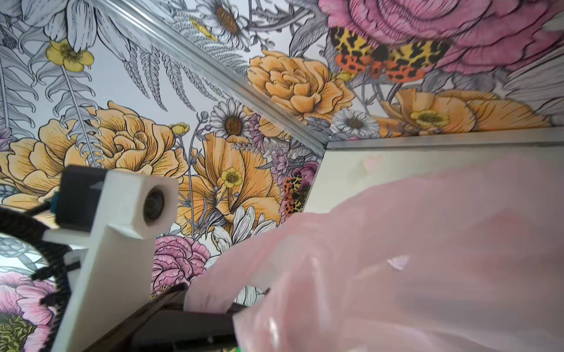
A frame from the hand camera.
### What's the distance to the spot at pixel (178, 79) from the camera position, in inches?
19.0 in.

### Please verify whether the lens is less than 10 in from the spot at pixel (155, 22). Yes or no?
No.

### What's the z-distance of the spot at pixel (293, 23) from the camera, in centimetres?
30.1 cm.

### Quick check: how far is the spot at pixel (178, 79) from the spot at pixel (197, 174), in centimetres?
22.4 cm.

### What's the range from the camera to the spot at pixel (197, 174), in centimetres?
53.6 cm.

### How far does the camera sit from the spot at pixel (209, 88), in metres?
0.516 m.

